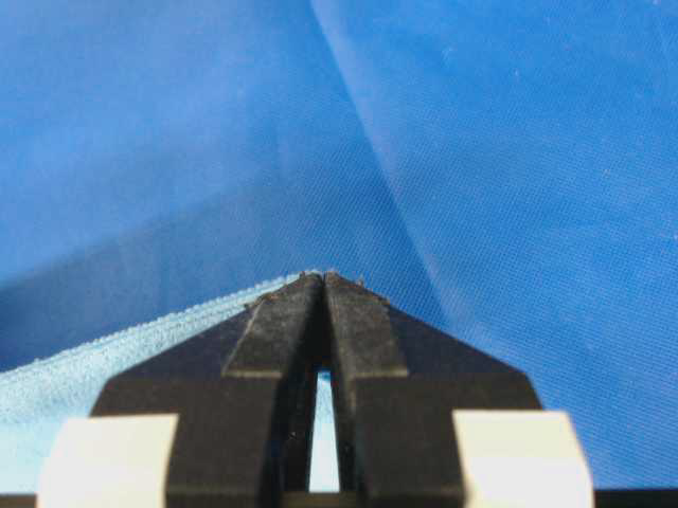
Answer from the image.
- lens-to-point at (x=117, y=303) distance (centimetres): 23.7
- the point at (x=648, y=318) observed depth (centimetres): 24.1
- camera-to-point at (x=443, y=280) distance (centimetres): 24.2
- lens-to-point at (x=509, y=83) distance (centimetres): 26.1
- sensor-to-point at (x=666, y=142) distance (centimetres): 25.8
- the point at (x=249, y=230) depth from viewpoint (centimetres): 24.4
